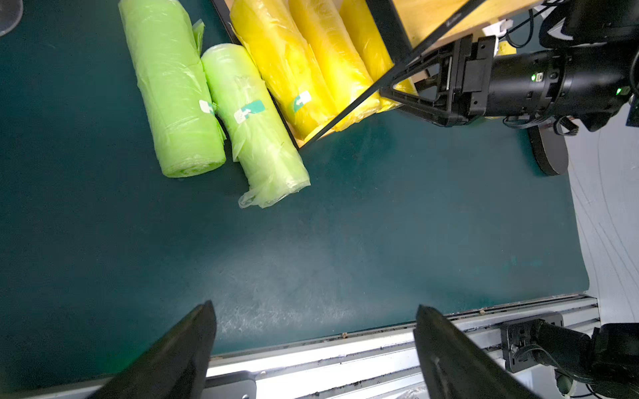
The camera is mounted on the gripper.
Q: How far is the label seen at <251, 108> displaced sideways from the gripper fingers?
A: My estimate is 5.7 centimeters left.
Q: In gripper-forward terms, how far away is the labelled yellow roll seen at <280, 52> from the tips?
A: The labelled yellow roll seen at <280, 52> is 17.6 centimeters ahead.
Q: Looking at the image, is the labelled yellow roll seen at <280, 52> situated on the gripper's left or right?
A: Pretty sure it's left.
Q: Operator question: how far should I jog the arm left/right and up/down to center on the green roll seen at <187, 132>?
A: Translate 10.0 centimeters left and 4.8 centimeters up.
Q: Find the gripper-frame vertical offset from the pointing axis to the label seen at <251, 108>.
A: 6.0 centimeters up relative to the gripper axis.
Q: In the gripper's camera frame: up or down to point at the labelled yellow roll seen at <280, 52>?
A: Shift up.
